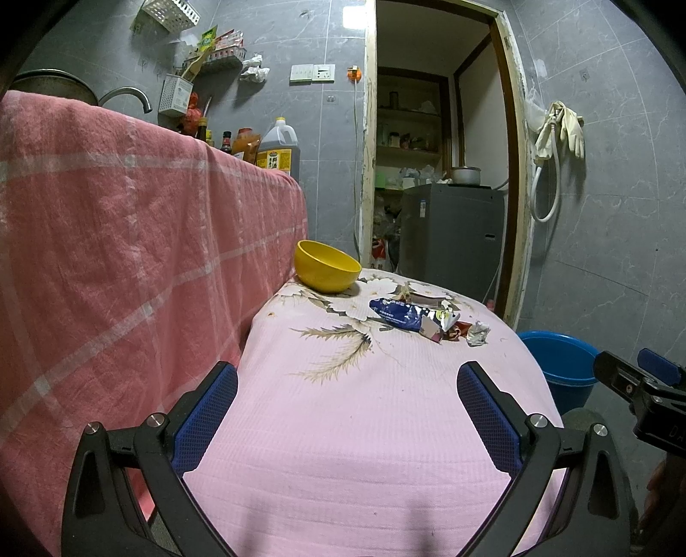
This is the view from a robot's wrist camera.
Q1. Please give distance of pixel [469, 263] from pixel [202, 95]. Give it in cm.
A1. 156.5

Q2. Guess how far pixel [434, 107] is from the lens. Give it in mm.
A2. 1835

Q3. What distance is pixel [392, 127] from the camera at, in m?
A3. 1.940

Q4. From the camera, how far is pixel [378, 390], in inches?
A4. 9.8

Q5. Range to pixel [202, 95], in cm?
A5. 75.8

